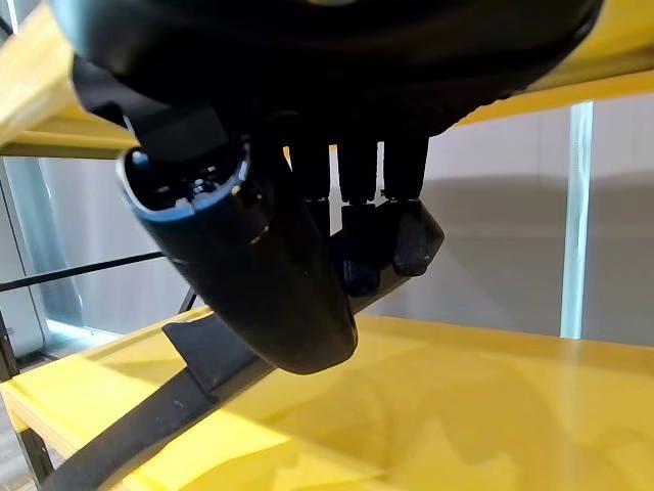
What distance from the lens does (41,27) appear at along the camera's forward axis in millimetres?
134

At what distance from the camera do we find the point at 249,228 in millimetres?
61

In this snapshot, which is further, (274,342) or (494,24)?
(274,342)

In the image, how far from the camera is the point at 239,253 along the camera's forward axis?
63 millimetres

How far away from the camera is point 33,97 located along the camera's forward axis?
0.509ft

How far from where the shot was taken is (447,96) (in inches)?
2.47

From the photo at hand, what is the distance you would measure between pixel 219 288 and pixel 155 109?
3.7cm

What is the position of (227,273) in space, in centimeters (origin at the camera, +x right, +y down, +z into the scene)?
(-2.1, 0.4, 6.6)

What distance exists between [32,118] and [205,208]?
19.6cm

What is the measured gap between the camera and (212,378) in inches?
5.53

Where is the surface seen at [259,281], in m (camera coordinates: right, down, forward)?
(-0.015, 0.006, 0.070)

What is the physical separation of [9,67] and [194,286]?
0.621 feet

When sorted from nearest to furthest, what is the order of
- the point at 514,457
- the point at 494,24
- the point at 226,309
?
the point at 494,24, the point at 226,309, the point at 514,457

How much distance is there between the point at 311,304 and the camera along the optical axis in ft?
0.27

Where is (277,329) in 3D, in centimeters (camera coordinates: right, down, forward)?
(-1.3, 2.0, 8.2)

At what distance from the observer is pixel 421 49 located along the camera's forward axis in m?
0.06

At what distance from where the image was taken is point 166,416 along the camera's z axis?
141mm

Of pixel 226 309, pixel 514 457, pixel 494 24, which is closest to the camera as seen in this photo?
pixel 494 24

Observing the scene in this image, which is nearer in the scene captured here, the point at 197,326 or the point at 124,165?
the point at 124,165

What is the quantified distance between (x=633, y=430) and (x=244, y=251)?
195mm

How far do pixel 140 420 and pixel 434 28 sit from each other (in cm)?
17.6

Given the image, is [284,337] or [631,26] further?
[631,26]

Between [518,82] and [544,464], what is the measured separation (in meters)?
0.15
